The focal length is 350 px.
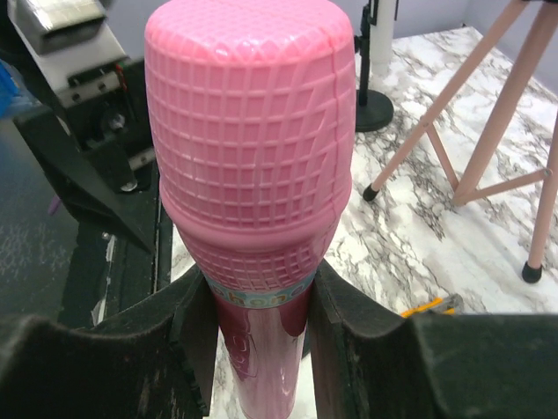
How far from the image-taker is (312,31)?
2.28 inches

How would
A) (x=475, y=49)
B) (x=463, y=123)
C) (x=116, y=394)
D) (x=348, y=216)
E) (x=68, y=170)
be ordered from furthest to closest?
(x=463, y=123), (x=348, y=216), (x=475, y=49), (x=68, y=170), (x=116, y=394)

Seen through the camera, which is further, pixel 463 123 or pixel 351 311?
pixel 463 123

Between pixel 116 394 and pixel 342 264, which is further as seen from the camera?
pixel 342 264

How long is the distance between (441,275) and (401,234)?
0.249ft

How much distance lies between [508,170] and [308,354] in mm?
423

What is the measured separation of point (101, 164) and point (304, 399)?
31.0 cm

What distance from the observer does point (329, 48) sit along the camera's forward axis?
59 millimetres

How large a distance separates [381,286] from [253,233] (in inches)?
15.82

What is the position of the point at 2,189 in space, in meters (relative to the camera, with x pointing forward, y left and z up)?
(0.625, 0.506, 0.036)

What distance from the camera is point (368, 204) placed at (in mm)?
522

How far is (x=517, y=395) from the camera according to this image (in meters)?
0.028

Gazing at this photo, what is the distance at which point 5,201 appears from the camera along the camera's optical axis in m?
0.604

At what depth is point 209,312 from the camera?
9.9 cm

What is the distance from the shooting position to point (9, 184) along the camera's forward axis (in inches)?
24.88

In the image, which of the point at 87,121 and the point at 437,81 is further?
the point at 437,81

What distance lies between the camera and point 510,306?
40.6cm

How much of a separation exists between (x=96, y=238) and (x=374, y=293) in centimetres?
42.0

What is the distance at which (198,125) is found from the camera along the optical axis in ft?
0.198

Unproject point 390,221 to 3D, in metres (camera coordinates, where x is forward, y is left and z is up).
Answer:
(0.498, -0.161, -0.017)

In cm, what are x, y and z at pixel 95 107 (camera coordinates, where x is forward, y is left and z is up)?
(25.8, 13.8, 7.6)

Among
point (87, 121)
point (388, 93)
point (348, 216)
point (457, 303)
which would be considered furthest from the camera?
point (388, 93)

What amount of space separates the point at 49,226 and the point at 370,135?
0.563 m
